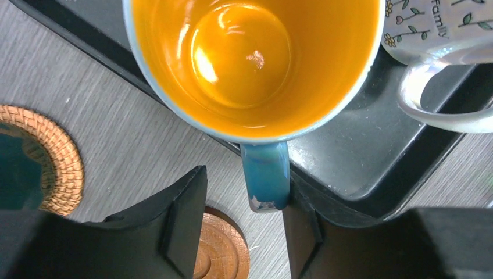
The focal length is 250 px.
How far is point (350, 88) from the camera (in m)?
0.085
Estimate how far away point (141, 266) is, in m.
0.061
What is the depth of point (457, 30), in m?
0.133
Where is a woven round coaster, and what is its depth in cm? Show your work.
Location: (42, 133)
Endpoints: (26, 109), (73, 210)
Span in the image = √((73 − 26)² + (210 − 109)²) = 111 px
True span ≈ 8.4 cm
Distance from the camera = focal length × true span / span in the image = 250 × 8.4 / 111 = 18.9 cm
